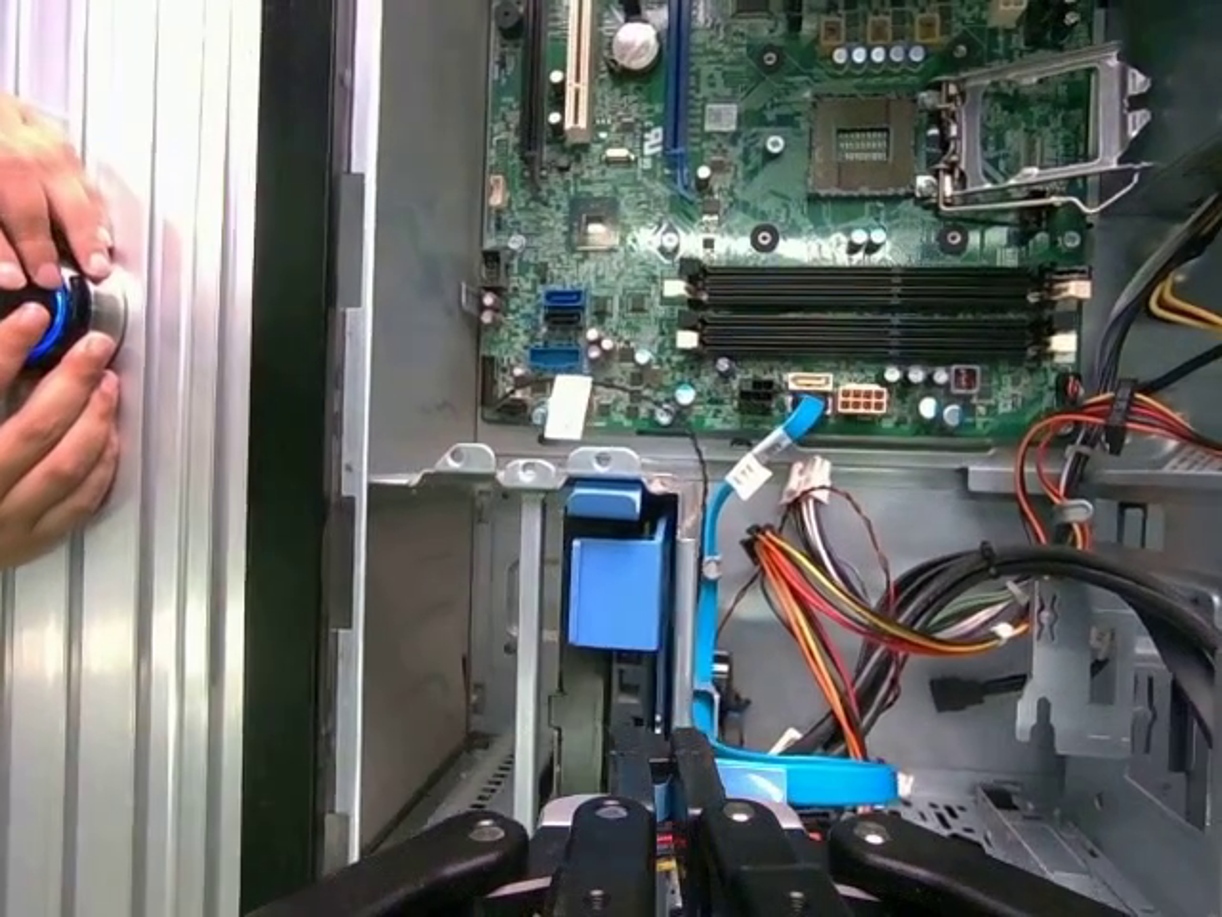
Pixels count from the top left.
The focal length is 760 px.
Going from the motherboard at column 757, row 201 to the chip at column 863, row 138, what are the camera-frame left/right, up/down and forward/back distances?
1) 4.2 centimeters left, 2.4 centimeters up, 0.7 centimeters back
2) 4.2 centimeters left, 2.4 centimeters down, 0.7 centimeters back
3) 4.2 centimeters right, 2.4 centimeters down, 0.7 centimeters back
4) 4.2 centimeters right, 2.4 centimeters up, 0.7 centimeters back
4)
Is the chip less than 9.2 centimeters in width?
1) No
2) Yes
2)
